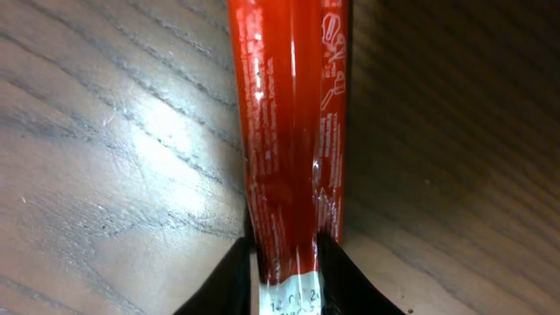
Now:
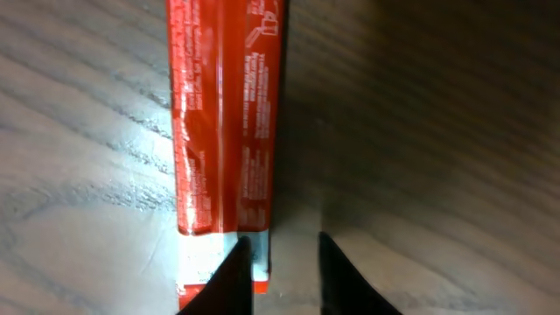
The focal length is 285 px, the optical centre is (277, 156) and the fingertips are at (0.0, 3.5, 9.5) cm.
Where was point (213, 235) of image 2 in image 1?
[292, 278]
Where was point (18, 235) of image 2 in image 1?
[101, 250]
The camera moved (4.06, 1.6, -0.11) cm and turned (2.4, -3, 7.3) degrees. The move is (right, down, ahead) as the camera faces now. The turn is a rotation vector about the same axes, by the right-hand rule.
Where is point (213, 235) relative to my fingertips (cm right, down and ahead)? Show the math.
In image 1: (292, 278)
Lens distortion: small
With the camera's turn undone = (292, 278) rotated by (-2.4, 3, -7.3) degrees = (324, 289)
Shift in x = 324 - 213 = 111 px
Pixels from centre = 324 - 277 = 47 px
Depth = (focal length · move right - pixels from centre · move ahead) / shift = (285 · 4.06 - 47 · (-0.11)) / 111 = (1157.1 - (-5.17)) / 111 = 1162.27 / 111 = 10.5 cm
Right of the camera = (x - centre x) · depth / focal length = (213 - 277) · 10.5 / 285 = -2.4 cm
Down from the camera = (y - centre y) · depth / focal length = (235 - 156) · 10.5 / 285 = 2.9 cm
From the fingertips = (right, down, depth) - fingertips = (-2.4, 2.9, 10.5) - (0.0, 3.5, 9.5) = (-2.4, -0.6, 1.0) cm
Between the fingers? maybe
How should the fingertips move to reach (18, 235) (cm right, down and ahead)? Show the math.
In image 1: (101, 250)
Lens distortion: small
With the camera's turn undone = (101, 250) rotated by (-2.4, 3, -7.3) degrees = (132, 281)
Shift in x = 132 - 18 = 114 px
Pixels from centre = 132 - 277 = -145 px
Depth = (focal length · move right - pixels from centre · move ahead) / shift = (285 · 4.06 - (-145) · (-0.11)) / 114 = (1157.1 - 15.95) / 114 = 1141.15 / 114 = 10.0 cm
Right of the camera = (x - centre x) · depth / focal length = (18 - 277) · 10.0 / 285 = -9.1 cm
Down from the camera = (y - centre y) · depth / focal length = (235 - 156) · 10.0 / 285 = 2.8 cm
From the fingertips = (right, down, depth) - fingertips = (-9.1, 2.8, 10.0) - (0.0, 3.5, 9.5) = (-9.1, -0.7, 0.5) cm
Between the fingers? no
